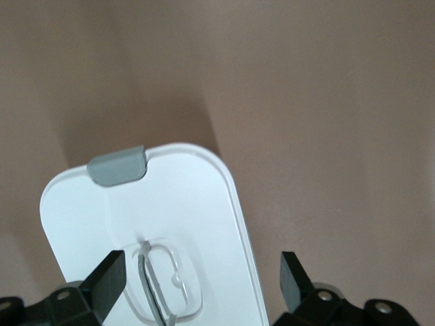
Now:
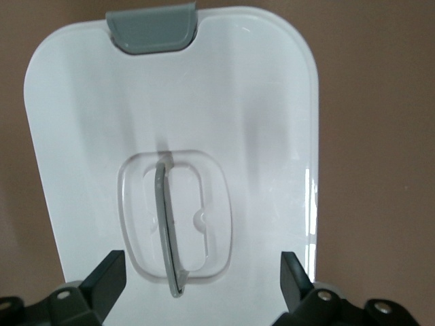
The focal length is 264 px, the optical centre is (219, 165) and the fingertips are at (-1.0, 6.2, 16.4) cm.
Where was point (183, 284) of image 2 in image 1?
[173, 324]
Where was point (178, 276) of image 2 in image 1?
[167, 318]
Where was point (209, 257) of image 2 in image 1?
[189, 302]
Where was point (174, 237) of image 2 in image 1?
[161, 293]
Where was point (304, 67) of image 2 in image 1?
[221, 177]
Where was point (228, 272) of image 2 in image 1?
[203, 311]
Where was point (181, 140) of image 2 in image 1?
[152, 233]
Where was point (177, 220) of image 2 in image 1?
[160, 282]
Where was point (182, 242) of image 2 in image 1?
[167, 296]
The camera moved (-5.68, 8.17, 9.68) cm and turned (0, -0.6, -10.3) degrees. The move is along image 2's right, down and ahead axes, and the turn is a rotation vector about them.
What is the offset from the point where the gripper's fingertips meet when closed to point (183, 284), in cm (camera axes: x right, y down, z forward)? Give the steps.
In image 1: (173, 324)
Lens distortion: small
Corrected for the turn = (173, 324) rotated by (0, 0.6, 10.3) degrees = (148, 313)
Disparity in x = 148 - 183 = -35 px
Pixels from centre = 148 - 219 = -71 px
Depth = (focal length * move right - pixels from centre * move ahead) / disparity = (264 * (-5.68) - (-71) * 9.68) / (-35) = (-1499.52 - (-687.28)) / (-35) = -812.24 / (-35) = 23.2 cm
Right of the camera = (x - centre x) * depth / focal length = (183 - 219) * 23.2 / 264 = -3.2 cm
Down from the camera = (y - centre y) * depth / focal length = (284 - 165) * 23.2 / 264 = 10.5 cm
Offset = (right, down, depth) - fingertips = (-3.2, 10.5, 23.2) - (-1.0, 6.2, 16.4) = (-2.2, 4.3, 6.8) cm
Between the fingers? no
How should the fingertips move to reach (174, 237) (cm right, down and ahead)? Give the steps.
In image 1: (161, 293)
Lens distortion: small
Corrected for the turn = (161, 293) rotated by (0, 0.6, 10.3) degrees = (142, 281)
Disparity in y = 281 - 237 = 44 px
Pixels from centre = 281 - 165 = 116 px
Depth = (focal length * move down - pixels from centre * move ahead) / disparity = (264 * 8.17 - 116 * 9.68) / 44 = (2156.88 - 1122.88) / 44 = 1034 / 44 = 23.5 cm
Right of the camera = (x - centre x) * depth / focal length = (174 - 219) * 23.5 / 264 = -4.0 cm
Down from the camera = (y - centre y) * depth / focal length = (237 - 165) * 23.5 / 264 = 6.4 cm
Offset = (right, down, depth) - fingertips = (-4.0, 6.4, 23.5) - (-1.0, 6.2, 16.4) = (-3.0, 0.2, 7.1) cm
Between the fingers? no
